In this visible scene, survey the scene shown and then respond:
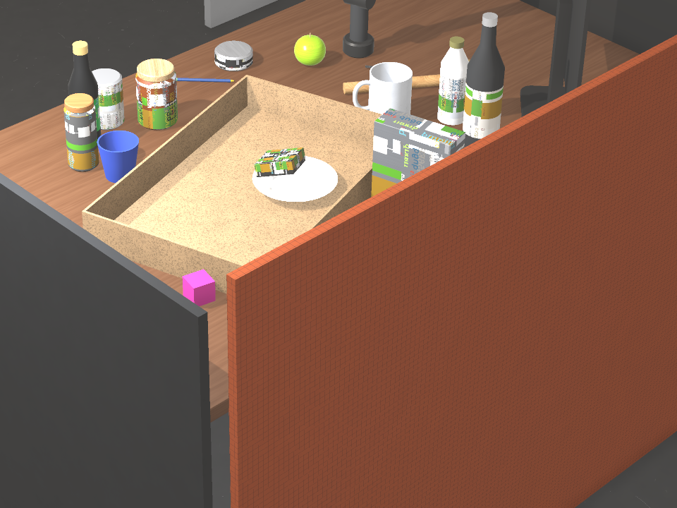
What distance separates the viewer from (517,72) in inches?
153.50

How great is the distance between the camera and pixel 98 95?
3.55 metres

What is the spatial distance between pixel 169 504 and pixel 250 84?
39.68 inches

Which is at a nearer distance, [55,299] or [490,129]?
[55,299]

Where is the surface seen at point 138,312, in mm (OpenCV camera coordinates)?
(-333, 98, 2921)

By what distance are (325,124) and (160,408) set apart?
35.52 inches

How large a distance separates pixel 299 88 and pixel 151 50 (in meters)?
1.82

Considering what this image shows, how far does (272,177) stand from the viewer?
138.11 inches

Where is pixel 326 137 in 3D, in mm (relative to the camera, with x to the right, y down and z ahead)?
(-24, -243, 3650)

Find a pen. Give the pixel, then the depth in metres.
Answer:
[204, 80], 3.829 metres

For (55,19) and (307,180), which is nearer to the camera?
(307,180)

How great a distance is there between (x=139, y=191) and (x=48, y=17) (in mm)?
2426

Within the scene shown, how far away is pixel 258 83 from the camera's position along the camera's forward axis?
3701 mm

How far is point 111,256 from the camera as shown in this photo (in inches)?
114.93

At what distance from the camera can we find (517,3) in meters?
4.17

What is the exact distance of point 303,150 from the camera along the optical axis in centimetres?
349.2

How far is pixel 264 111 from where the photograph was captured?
372.9cm

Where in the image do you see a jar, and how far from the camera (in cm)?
[81, 132], 346.6 cm
